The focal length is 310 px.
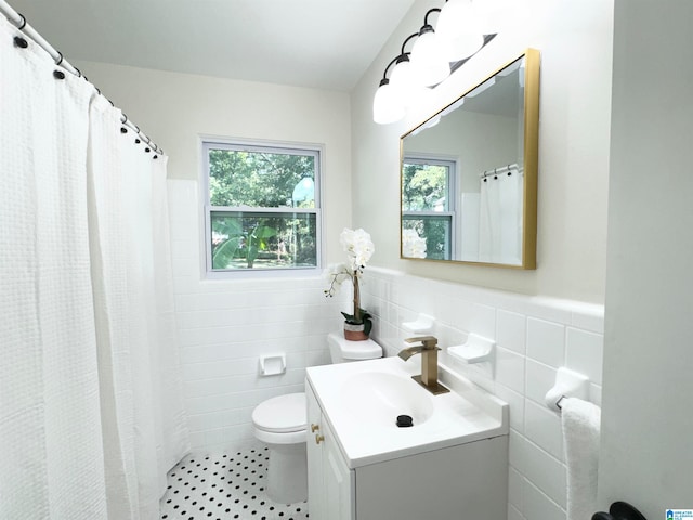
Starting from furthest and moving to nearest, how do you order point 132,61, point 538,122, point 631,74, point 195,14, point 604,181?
point 132,61, point 195,14, point 538,122, point 604,181, point 631,74

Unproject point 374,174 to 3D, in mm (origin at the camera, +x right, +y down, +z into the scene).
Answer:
(166, -510, 1848)

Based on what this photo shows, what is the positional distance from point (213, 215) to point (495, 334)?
1.88 m

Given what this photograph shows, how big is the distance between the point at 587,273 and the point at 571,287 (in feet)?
0.17

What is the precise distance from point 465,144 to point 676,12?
770mm

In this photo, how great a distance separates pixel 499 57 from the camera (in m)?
0.93

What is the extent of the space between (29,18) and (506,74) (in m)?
2.13

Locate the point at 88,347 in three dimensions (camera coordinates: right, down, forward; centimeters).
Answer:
(-78, 26, 93)

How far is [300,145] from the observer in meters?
2.19

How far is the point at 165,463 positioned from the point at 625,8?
239cm

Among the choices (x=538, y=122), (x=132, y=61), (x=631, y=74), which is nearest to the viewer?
(x=631, y=74)

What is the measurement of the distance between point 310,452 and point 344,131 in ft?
6.47

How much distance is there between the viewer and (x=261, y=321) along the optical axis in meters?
2.10

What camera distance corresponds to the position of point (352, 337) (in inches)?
70.9

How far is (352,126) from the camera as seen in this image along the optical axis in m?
2.20

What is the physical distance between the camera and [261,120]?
6.78ft

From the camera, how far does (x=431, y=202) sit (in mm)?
1264

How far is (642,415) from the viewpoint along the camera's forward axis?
1.18 feet

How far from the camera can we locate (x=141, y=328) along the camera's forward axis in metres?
1.36

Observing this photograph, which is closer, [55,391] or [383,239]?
[55,391]

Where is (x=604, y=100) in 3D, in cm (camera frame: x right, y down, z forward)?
(55, -34, 66)

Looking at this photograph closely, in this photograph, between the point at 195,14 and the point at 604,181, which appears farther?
the point at 195,14

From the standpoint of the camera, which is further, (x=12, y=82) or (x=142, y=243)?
(x=142, y=243)
